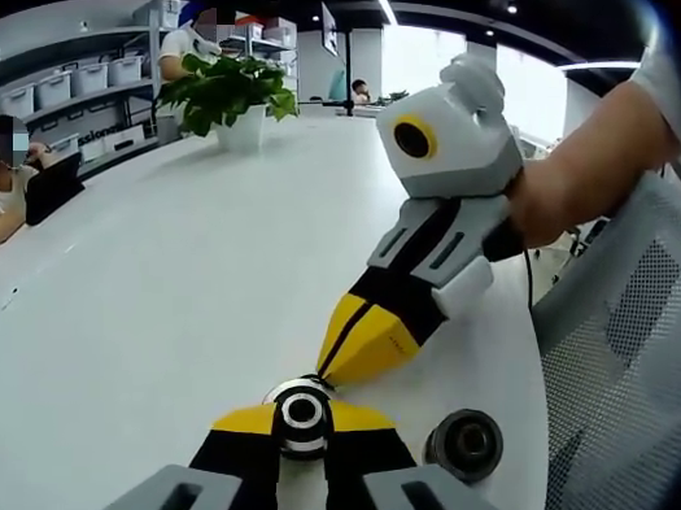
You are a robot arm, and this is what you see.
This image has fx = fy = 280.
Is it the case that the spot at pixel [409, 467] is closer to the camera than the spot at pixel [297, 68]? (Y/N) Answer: Y.
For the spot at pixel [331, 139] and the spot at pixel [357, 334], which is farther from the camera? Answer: The spot at pixel [331, 139].
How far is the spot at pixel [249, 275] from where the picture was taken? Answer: 9.2 in.
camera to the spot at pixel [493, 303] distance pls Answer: 8.7 in.
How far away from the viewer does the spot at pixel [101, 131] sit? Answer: 65.7 in.
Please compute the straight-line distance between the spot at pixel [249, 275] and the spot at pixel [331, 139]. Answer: 27.6 in.
